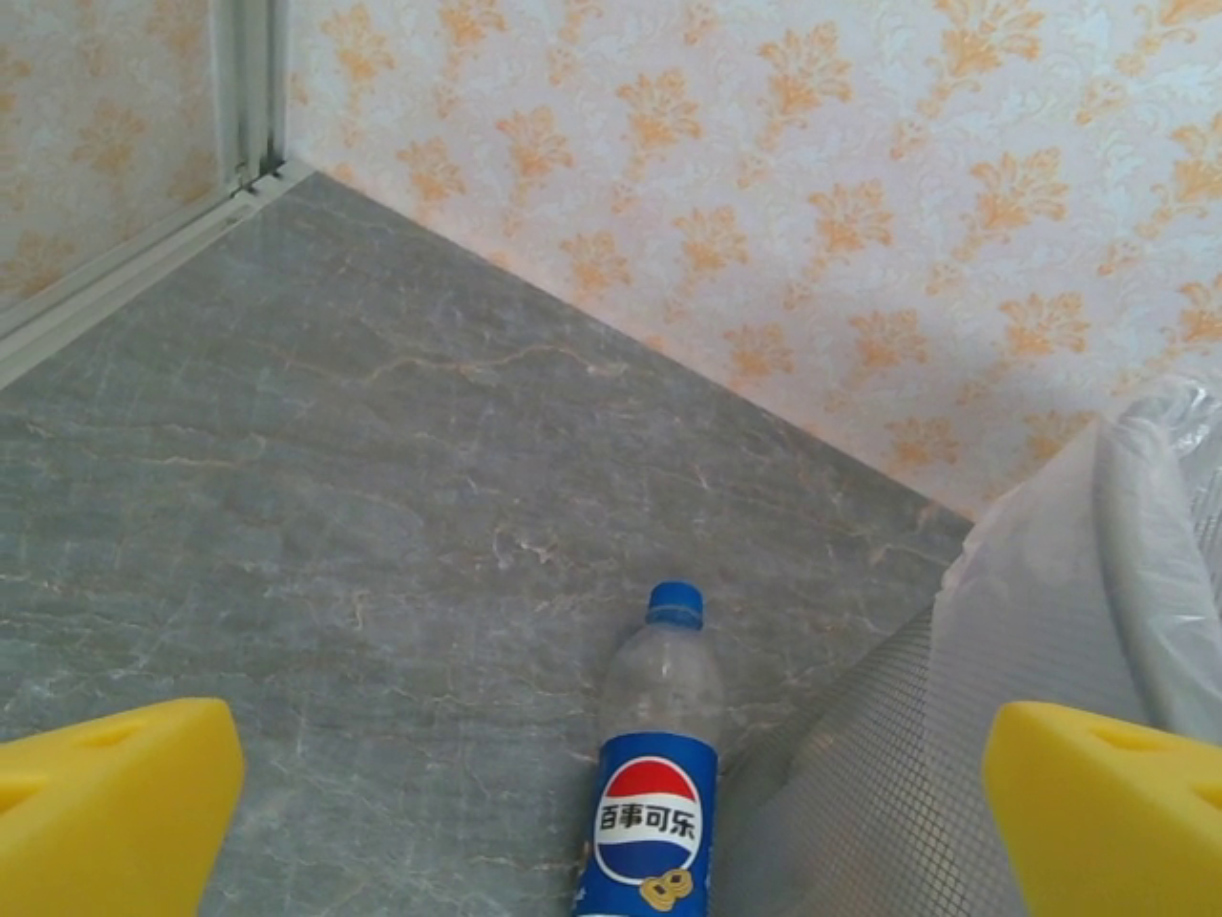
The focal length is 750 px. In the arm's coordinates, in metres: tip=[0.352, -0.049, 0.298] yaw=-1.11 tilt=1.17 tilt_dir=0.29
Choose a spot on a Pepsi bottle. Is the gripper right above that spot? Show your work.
Pepsi bottle: at (653, 698)
Going straight down, the gripper lands: below the picture
Gap right in the picture ≈ 0.113 m
Gap up in the picture ≈ 0.107 m
Picture right, in the arm's axes = (cos(yaw), sin(yaw)) = (cos(-1.11), sin(-1.11)) = (0.445, -0.896)
Picture up, in the arm's axes = (-sin(yaw), cos(yaw)) = (0.896, 0.445)
Move = gap right × picture right + gap up × picture up = 0.113 × (0.445, -0.896) + 0.107 × (0.896, 0.445) = (0.146, -0.054) m
Goal = tip + move = (0.352, -0.049) + (0.146, -0.054) = (0.498, -0.103) m
Length of the move = √(0.146² + (-0.054)²) = 0.156 m
Lined up (within 0.02 m)? 0.156 ≥ 0.02, so no
